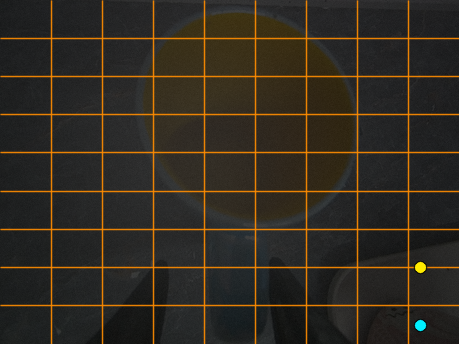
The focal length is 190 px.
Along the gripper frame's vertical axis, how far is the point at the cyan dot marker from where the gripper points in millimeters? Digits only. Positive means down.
68

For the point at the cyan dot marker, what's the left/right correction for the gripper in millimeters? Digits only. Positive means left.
-142

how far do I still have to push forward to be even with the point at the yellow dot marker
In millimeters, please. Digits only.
54

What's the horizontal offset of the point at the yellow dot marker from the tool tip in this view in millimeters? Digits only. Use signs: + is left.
-185

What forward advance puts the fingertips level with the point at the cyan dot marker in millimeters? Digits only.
11

